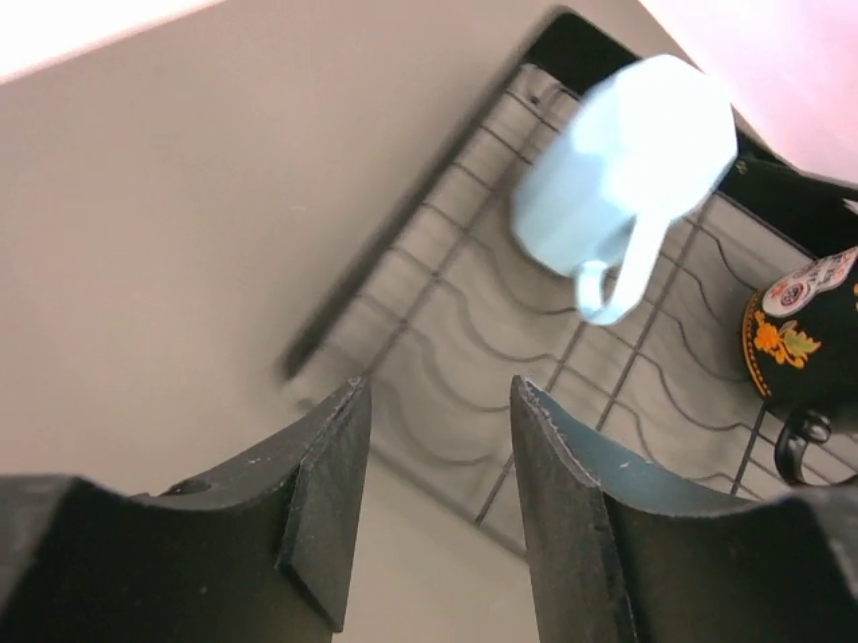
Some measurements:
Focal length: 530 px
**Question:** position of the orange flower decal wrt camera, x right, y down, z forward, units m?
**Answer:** (0.206, 0.007, 0.291)

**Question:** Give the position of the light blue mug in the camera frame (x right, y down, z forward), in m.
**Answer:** (0.085, -0.073, 0.235)

